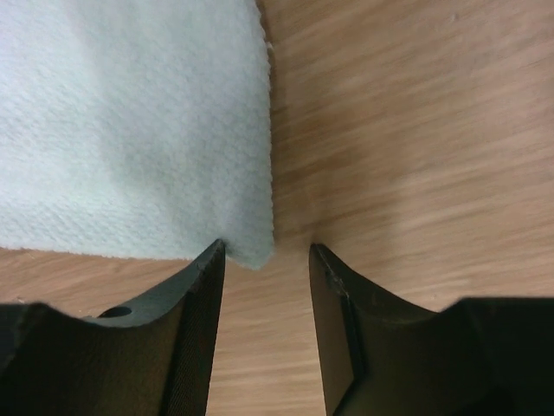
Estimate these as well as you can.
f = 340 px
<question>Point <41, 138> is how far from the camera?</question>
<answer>~14.3 centimeters</answer>
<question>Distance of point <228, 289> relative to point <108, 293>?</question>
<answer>~7.8 centimeters</answer>
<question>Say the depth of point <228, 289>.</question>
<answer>~17.5 centimeters</answer>
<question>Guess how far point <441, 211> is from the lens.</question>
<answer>~13.2 centimeters</answer>
